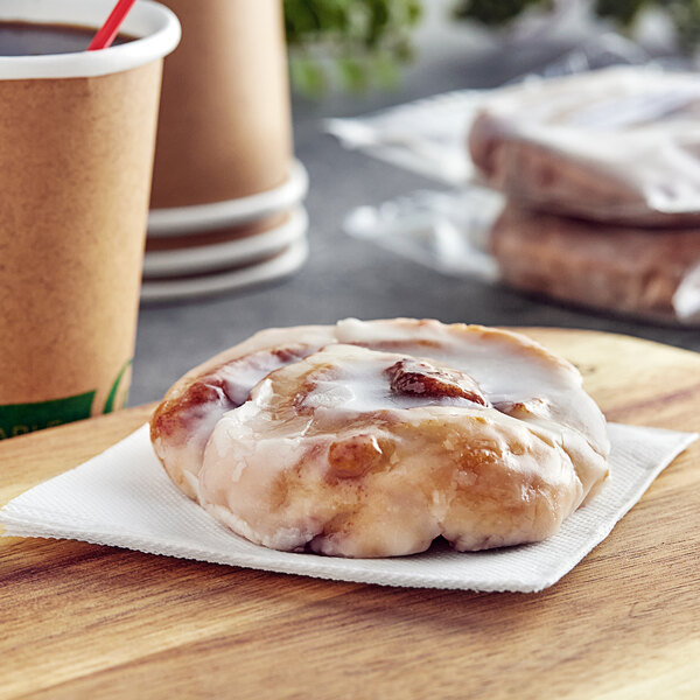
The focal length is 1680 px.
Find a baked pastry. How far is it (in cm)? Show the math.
Pixel: (385, 438)
Edges: (151, 431), (606, 441)
Apparent span = √((606 − 151)² + (441 − 431)²) = 455 px
True span ≈ 10.5 cm
Distance from the camera = focal length × true span ÷ apparent span = 1680 × 10.5 ÷ 455 = 38.8 cm
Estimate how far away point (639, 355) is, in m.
0.482
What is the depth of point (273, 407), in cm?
39.8
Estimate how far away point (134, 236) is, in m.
0.478
